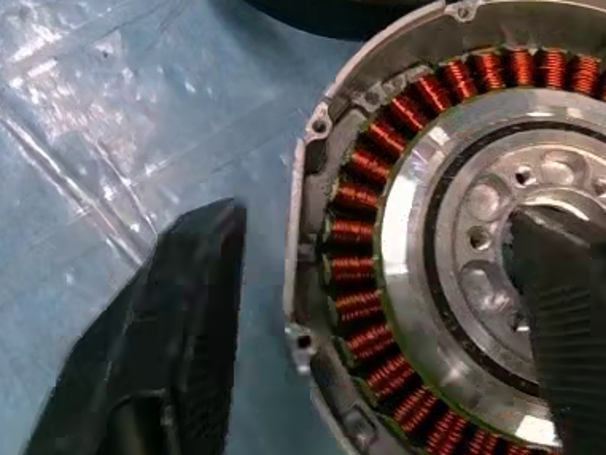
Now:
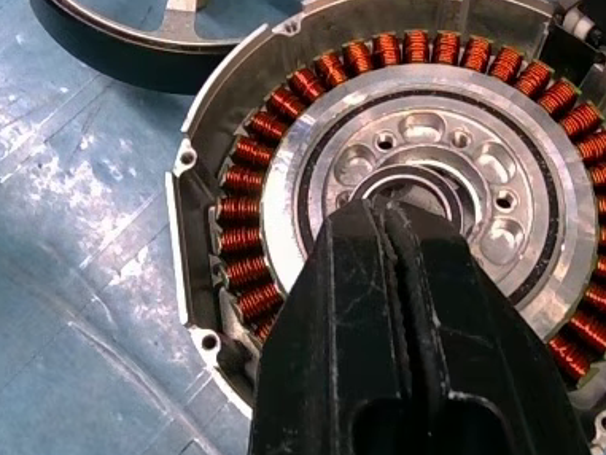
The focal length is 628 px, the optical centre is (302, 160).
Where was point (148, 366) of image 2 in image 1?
hidden
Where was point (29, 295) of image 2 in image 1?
[69, 196]
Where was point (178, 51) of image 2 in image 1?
out of view
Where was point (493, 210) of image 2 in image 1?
out of view
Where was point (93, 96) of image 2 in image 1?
out of view
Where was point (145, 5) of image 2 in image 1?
out of view
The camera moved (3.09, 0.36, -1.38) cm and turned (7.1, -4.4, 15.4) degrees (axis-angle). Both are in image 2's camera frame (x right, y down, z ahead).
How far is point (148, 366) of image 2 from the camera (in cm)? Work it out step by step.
In image 1: hidden, so can't triangulate
Depth ~ 13.7 cm
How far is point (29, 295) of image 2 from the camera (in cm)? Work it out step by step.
In image 1: (69, 196)
Lens distortion: small
With the camera's turn undone = (69, 196) rotated by (-7.1, 4.4, -15.4) degrees = (146, 327)
Shift in x = 146 - 29 = 117 px
Pixels from centre = 146 - 302 = -156 px
Depth = (focal length * move right - pixels from centre * move ahead) / shift = (628 * 3.09 - (-156) * (-1.38)) / 117 = (1940.52 - 215.28) / 117 = 1725.24 / 117 = 14.7 cm
